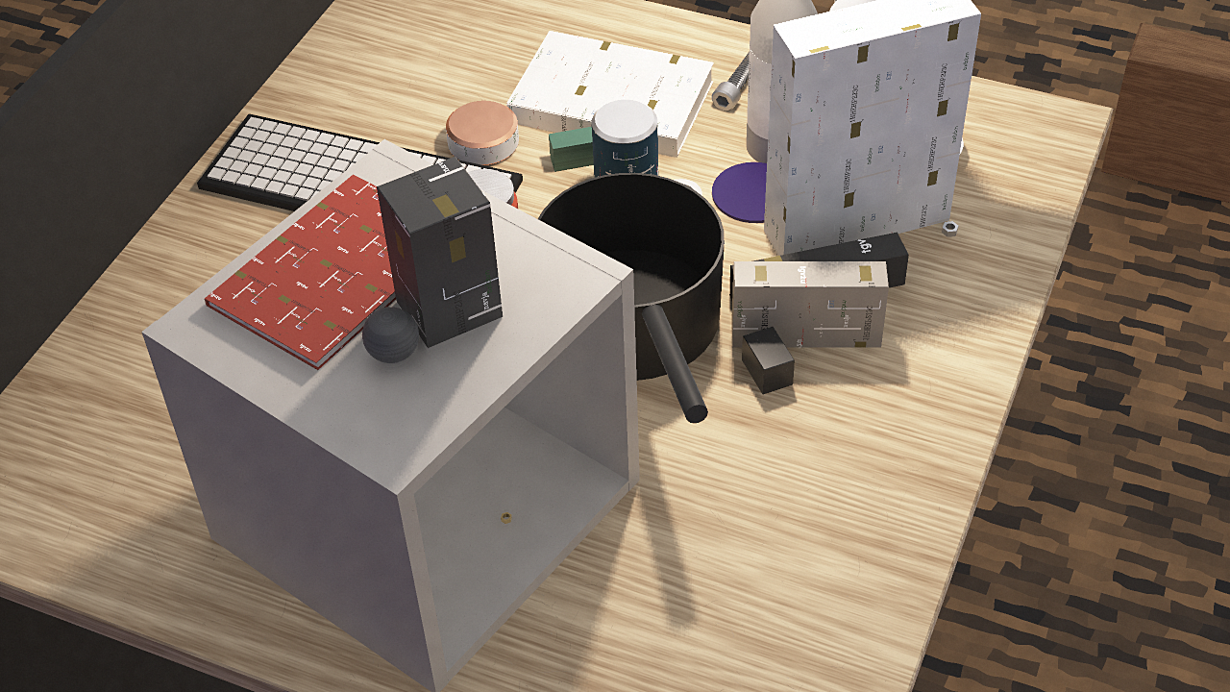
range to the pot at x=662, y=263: 195 cm
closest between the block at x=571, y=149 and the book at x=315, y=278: the book
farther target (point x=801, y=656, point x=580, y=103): point x=580, y=103
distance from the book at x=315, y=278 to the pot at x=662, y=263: 53 cm
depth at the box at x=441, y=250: 141 cm
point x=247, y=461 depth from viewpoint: 153 cm
